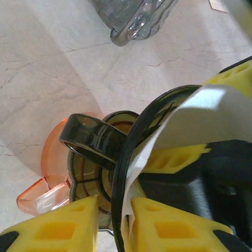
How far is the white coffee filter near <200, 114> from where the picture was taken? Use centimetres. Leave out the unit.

11.5

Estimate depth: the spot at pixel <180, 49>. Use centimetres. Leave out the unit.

34.1

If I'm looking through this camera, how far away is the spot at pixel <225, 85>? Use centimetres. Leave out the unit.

10.7

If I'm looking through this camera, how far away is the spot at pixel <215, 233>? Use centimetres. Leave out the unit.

6.2

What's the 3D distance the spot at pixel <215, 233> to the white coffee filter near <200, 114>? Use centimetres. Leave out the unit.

6.5

